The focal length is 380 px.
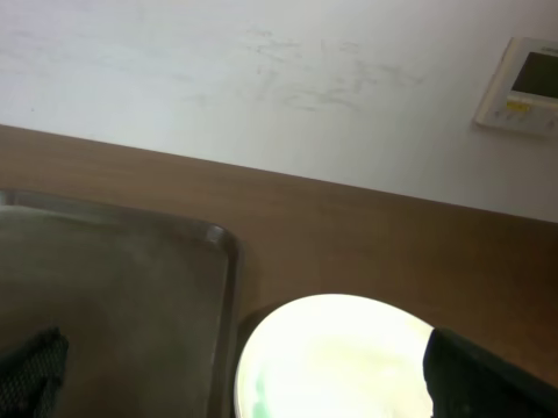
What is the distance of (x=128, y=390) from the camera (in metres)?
0.250

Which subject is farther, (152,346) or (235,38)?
(235,38)

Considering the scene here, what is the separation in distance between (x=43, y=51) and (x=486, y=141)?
2.269 ft

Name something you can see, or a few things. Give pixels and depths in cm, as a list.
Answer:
- wall thermostat [546, 76]: 55.6 cm

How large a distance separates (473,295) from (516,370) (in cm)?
41.8

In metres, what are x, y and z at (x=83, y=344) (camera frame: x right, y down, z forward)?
(-0.149, 0.103, 0.273)

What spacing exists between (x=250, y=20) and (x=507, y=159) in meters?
0.455

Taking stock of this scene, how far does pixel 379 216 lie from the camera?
1.878 ft

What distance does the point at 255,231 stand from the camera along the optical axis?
0.464 m

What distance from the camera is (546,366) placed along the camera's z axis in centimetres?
37.2

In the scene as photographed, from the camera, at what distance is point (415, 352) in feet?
1.062

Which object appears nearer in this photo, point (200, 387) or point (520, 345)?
point (200, 387)

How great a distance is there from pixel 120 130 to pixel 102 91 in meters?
0.065

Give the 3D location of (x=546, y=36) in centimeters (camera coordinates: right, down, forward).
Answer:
(36.0, -23.3, 54.1)

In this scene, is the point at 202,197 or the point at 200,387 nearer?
the point at 200,387

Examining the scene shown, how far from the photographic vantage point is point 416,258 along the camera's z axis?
0.492m

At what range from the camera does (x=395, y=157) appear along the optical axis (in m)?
0.631

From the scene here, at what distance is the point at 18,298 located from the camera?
292mm
